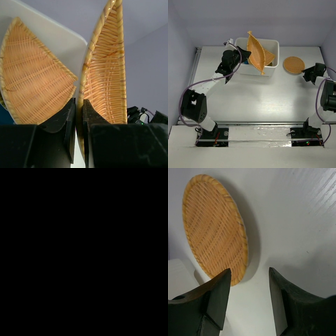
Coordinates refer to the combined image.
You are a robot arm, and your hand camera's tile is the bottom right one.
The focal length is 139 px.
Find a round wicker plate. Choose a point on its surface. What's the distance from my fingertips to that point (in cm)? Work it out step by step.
Where the fingertips would meet: pixel (250, 271), depth ≈ 14.9 cm
Round wicker plate: pixel (213, 234), depth ≈ 23.7 cm
Forward = object depth - fingertip depth = 23.7 - 14.9 = 8.8 cm
Right of the fingertips ≈ -6.5 cm
Down from the fingertips ≈ -5.1 cm
Straight-line distance = √(forward² + right² + down²) = √(8.8² + (-6.5)² + (-5.1)²) = 12.1 cm
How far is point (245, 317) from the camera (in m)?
0.276
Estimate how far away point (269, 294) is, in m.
0.202
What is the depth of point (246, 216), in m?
0.184
